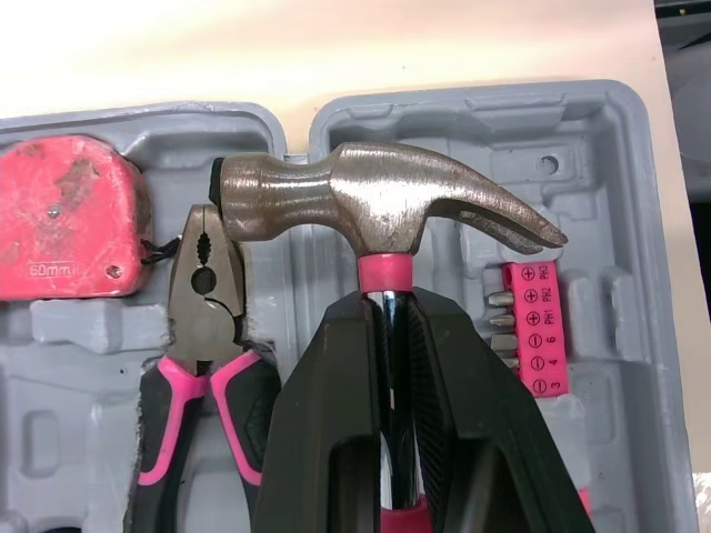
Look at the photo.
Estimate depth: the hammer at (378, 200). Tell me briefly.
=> It's 9.2 cm away.
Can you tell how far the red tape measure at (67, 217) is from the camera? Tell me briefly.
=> Approximately 15.2 cm.
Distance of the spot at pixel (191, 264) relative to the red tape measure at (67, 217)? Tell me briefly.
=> About 4.7 cm apart.
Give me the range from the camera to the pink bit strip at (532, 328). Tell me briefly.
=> 14.9 cm.
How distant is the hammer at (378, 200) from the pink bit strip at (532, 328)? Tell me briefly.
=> Somewhere around 8.7 cm.
